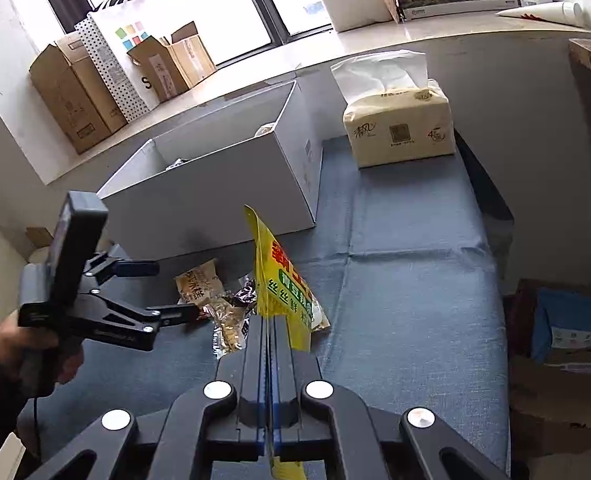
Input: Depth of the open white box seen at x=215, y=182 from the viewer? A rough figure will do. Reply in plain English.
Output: I'd say 13 in.
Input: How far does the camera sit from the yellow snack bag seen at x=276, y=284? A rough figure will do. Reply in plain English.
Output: Depth: 5 in.
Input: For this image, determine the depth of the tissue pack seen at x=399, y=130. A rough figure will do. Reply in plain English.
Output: I'd estimate 14 in.
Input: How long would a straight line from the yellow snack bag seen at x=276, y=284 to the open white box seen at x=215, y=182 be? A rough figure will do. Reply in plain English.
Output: Estimated: 9 in.
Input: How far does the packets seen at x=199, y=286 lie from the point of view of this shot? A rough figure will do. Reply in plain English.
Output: Depth: 13 in.
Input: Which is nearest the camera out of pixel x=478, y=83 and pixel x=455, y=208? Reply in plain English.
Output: It looks like pixel x=455, y=208 is nearer.
